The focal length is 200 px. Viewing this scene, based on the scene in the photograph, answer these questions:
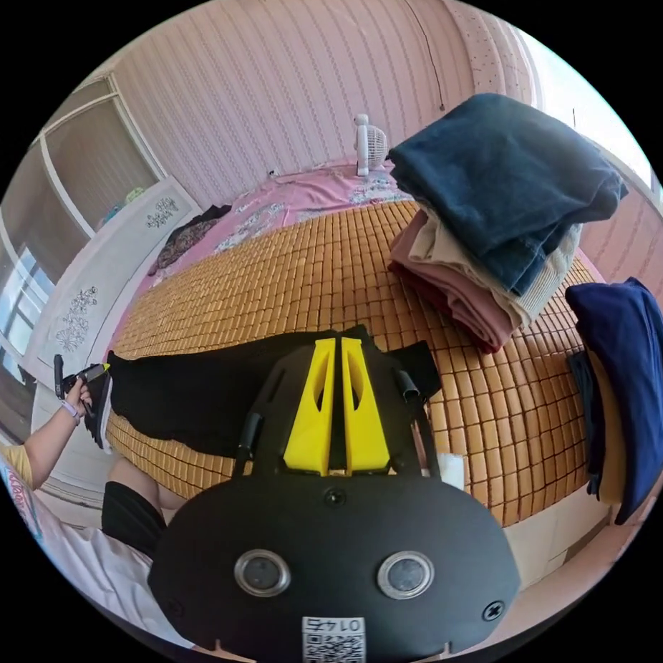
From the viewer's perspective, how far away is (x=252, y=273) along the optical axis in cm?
48.9

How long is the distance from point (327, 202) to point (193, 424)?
2.385 feet

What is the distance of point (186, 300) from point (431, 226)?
0.670 m

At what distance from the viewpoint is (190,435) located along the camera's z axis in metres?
0.272

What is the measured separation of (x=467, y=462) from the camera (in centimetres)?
16.6

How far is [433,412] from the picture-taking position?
0.211 metres

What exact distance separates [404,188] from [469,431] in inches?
12.45

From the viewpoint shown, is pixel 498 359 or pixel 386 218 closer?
pixel 498 359

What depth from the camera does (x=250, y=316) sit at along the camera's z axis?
1.323ft

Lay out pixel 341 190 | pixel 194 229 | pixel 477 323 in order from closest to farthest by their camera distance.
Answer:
pixel 477 323 < pixel 341 190 < pixel 194 229

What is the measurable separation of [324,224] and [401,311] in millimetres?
378

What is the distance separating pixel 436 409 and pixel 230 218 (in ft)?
3.923

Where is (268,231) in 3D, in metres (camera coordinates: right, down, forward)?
(-0.211, -0.336, 0.614)

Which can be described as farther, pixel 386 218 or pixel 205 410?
pixel 386 218

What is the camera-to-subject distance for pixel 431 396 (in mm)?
221

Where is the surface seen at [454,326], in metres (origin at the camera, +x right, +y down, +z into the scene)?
(0.178, -0.008, 0.260)

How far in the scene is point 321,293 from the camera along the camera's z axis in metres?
0.372

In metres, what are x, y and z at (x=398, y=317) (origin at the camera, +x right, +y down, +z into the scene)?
(0.102, -0.022, 0.297)

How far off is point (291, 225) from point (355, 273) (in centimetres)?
34.9

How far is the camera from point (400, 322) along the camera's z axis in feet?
0.952

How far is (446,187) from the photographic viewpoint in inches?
6.19

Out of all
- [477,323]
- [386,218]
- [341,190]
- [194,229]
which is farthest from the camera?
[194,229]
